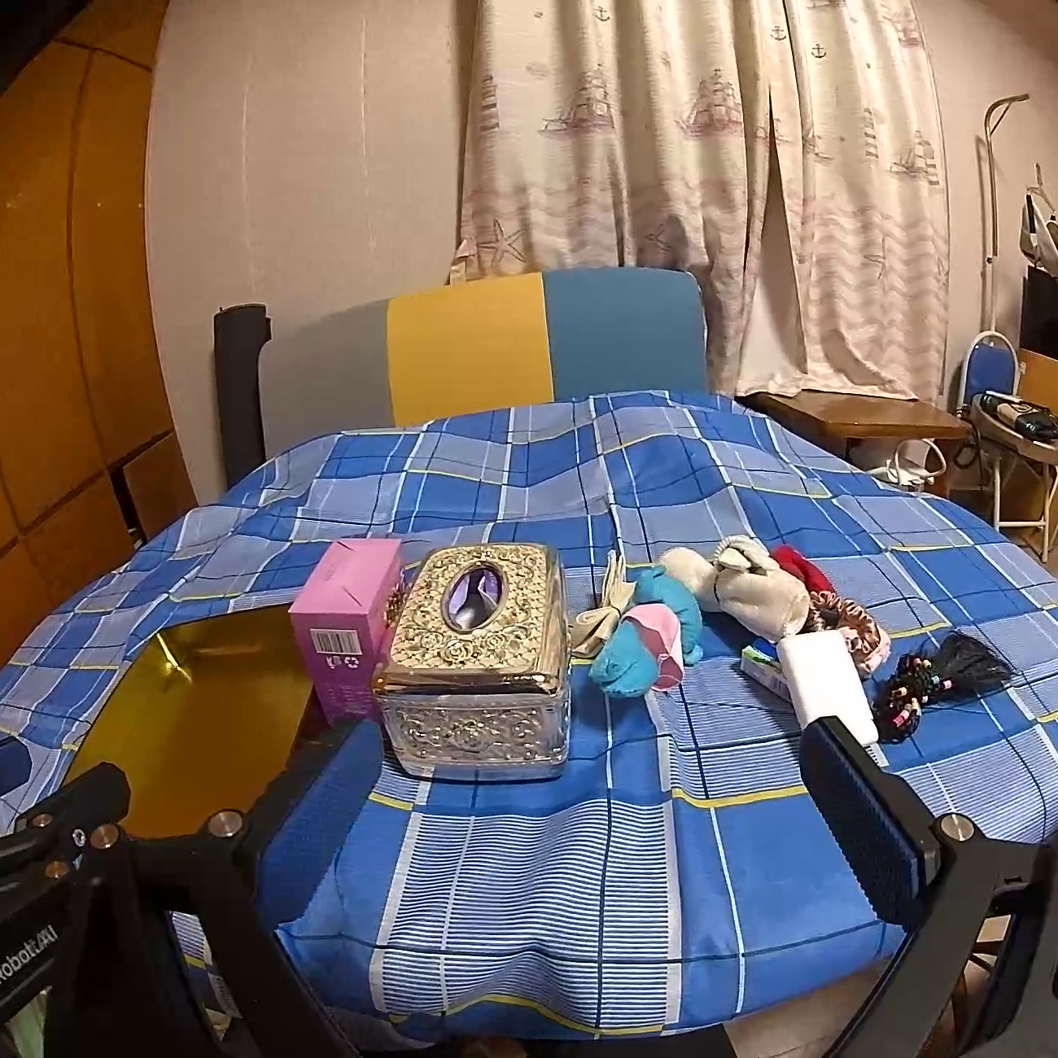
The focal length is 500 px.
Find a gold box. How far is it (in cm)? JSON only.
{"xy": [474, 692], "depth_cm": 27.8}
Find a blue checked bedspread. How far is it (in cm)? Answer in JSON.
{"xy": [664, 887], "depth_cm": 24.9}
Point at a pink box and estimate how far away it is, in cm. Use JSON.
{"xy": [338, 611], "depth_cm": 28.9}
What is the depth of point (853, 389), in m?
1.262
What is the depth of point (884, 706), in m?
0.327
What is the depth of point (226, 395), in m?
1.066
